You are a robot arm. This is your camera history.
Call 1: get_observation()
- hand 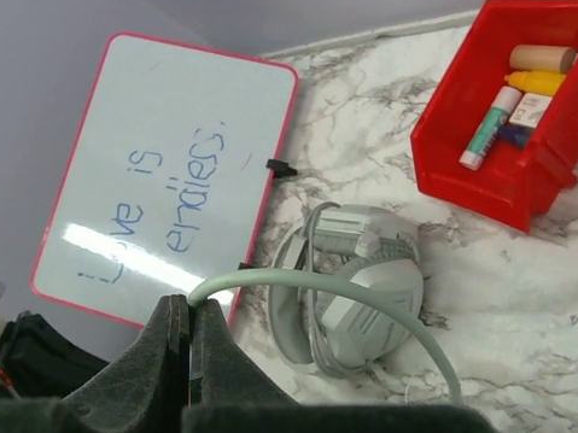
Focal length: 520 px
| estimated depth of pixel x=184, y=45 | 0.783 m |
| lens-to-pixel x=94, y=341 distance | 0.917 m |
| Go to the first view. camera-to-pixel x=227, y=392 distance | 0.078 m |
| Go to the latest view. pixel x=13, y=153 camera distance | 0.799 m |
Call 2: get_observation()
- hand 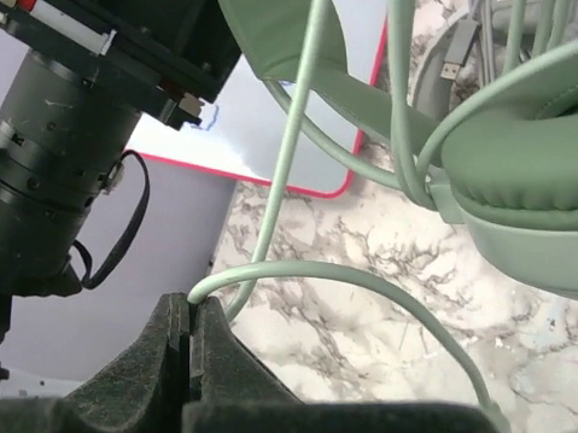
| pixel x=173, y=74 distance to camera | 0.217 m |
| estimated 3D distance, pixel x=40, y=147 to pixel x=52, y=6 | 0.057 m |
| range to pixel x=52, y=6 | 0.190 m |
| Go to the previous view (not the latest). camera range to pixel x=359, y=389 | 0.553 m |
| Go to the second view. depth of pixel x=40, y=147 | 0.211 m |
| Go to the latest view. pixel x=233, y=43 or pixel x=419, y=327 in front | Pixel x=233, y=43 |
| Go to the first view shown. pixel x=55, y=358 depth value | 0.387 m |
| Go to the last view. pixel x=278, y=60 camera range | 0.229 m |
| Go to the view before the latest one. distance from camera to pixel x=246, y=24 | 0.867 m |
